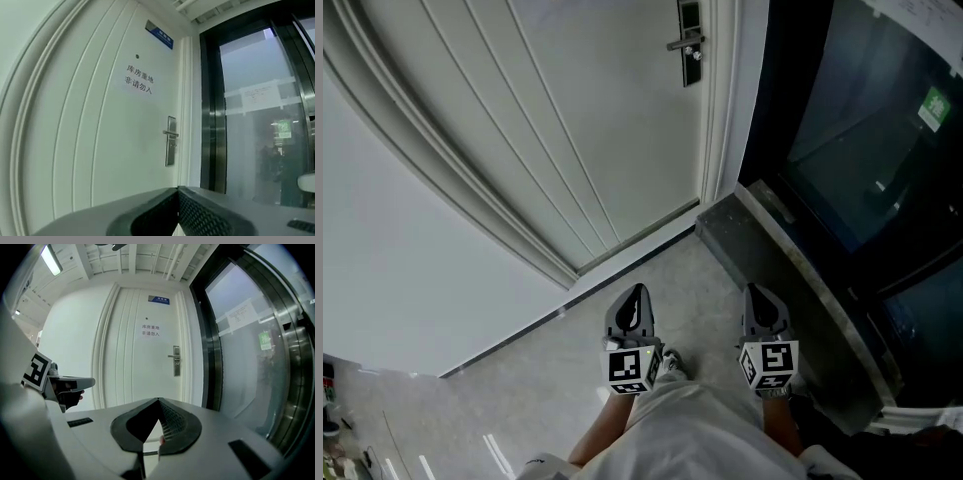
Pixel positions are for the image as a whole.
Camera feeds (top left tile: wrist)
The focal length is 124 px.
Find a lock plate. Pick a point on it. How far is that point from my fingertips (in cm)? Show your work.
Where the fingertips would meet: pixel (183, 184), depth ≈ 11.0 cm
Lock plate: pixel (171, 140), depth ≈ 83.0 cm
Forward = object depth − fingertip depth = 83.0 − 11.0 = 72.0 cm
Right of the fingertips ≈ -3.1 cm
Down from the fingertips ≈ 3.9 cm
Total distance = √(forward² + right² + down²) = √(72.0² + (-3.1)² + 3.9²) = 72.2 cm
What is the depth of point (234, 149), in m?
1.004
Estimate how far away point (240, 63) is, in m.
1.081
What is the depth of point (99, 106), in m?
0.511
